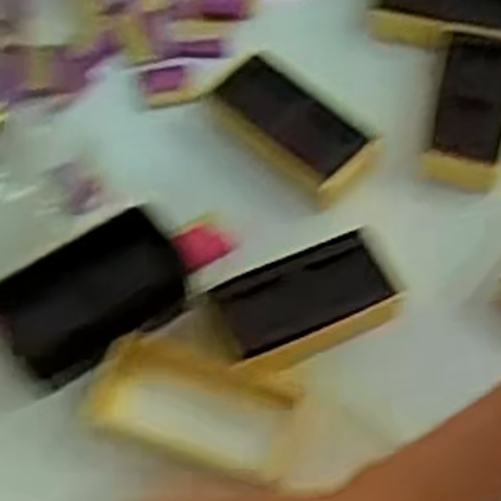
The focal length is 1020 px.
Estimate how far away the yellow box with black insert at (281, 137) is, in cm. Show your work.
Opposite edges: (223, 75), (358, 181)
Actual size ~ 11.4 cm
Apparent size = sqrt((358 - 223)**2 + (181 - 75)**2) = 172 px
Depth = focal length * actual size / apparent size = 1020 * 11.4 / 172 = 67.6 cm
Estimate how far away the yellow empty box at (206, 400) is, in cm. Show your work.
Opposite edges: (99, 369), (296, 442)
Actual size ~ 12.2 cm
Apparent size = sqrt((296 - 99)**2 + (442 - 369)**2) = 210 px
Depth = focal length * actual size / apparent size = 1020 * 12.2 / 210 = 59.3 cm
